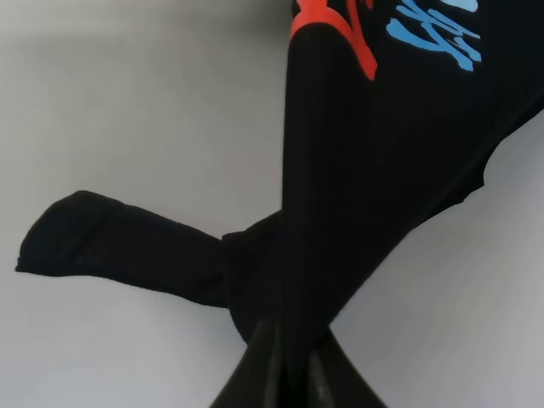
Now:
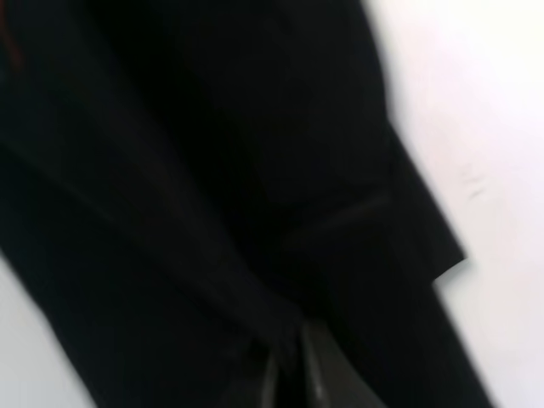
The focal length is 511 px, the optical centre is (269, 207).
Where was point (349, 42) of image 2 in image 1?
out of view
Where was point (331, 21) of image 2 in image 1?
out of view
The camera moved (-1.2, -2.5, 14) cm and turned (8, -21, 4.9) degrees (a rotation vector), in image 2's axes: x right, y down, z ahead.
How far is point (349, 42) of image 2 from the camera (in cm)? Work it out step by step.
In image 1: out of view, so can't triangulate
Estimated depth ≈ 19.2 cm
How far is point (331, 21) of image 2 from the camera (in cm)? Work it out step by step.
In image 1: out of view, so can't triangulate
Estimated depth ≈ 19.2 cm
